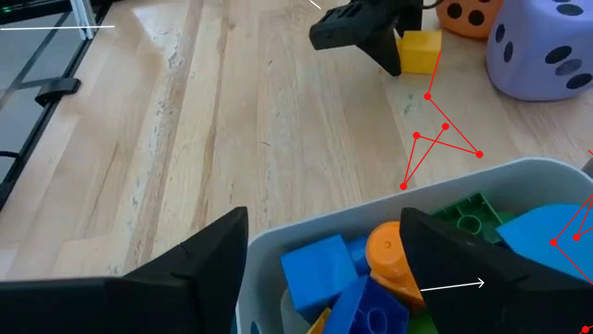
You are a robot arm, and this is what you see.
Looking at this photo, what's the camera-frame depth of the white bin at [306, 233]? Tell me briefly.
Roughly 17.4 cm from the viewpoint.

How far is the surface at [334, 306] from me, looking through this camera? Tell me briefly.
I'd say 15.0 cm.

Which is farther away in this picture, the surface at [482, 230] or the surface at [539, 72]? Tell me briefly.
I'd go with the surface at [539, 72].

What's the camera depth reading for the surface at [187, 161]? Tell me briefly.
I'd say 30.5 cm.

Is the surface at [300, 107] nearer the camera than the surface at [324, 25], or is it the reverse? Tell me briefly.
The surface at [324, 25], I think.

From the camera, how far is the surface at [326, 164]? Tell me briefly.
27.7 cm, roughly.

